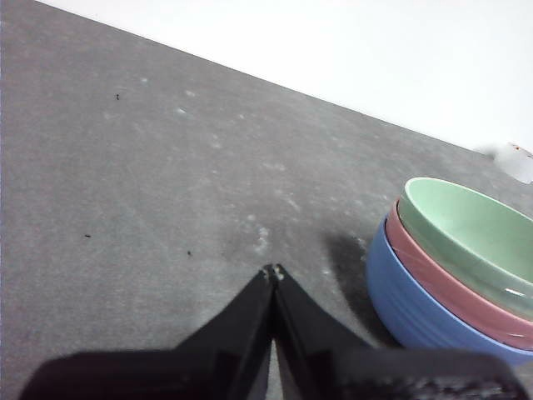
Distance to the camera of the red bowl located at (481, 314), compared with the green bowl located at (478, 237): closer.
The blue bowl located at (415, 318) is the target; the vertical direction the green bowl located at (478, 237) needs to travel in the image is down.
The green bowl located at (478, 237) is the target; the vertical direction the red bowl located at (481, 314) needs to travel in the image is up.
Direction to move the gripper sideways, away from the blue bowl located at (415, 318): left.
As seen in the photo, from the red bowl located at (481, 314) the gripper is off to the left.
